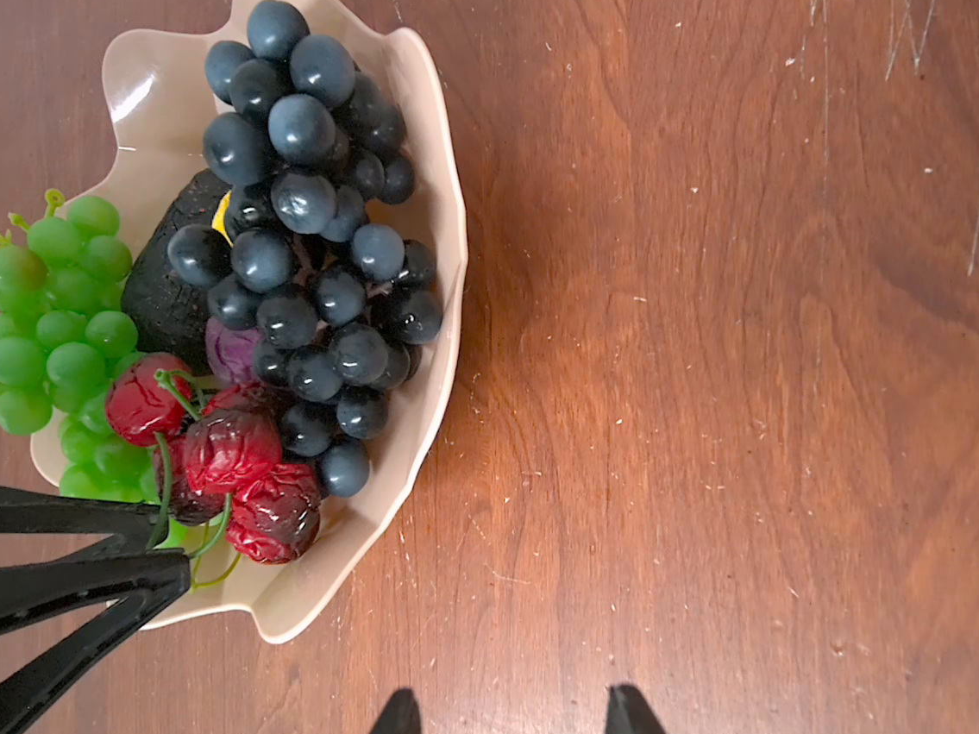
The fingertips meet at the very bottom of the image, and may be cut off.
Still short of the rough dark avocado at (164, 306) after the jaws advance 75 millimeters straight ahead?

yes

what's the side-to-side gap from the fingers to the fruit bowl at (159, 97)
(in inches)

left 6.4 inches

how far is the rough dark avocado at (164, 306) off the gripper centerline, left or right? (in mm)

left 145 millimeters

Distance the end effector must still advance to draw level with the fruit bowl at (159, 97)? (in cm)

24.2 centimeters

